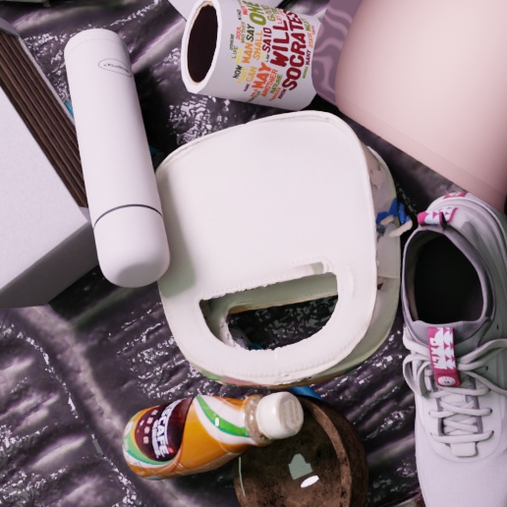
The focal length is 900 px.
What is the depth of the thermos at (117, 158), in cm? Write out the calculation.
Opposite edges: (91, 28), (141, 286)
Physical size across the view ≈ 20.3 cm
Apparent size = √((141 - 91)² + (286 - 28)²) = 263 px
Depth = focal length × physical size / apparent size = 900 × 20.3 / 263 = 69.5 cm
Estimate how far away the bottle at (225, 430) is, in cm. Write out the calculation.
Opposite edges: (122, 449), (304, 415)
Physical size across the view ≈ 14.3 cm
Apparent size = √((304 - 122)² + (449 - 415)²) = 185 px
Depth = focal length × physical size / apparent size = 900 × 14.3 / 185 = 69.6 cm
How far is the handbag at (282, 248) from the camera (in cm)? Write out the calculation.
Opposite edges: (283, 113), (282, 387)
Physical size across the view ≈ 21.0 cm
Apparent size = √((283 - 282)² + (387 - 113)²) = 274 px
Depth = focal length × physical size / apparent size = 900 × 21.0 / 274 = 69.0 cm
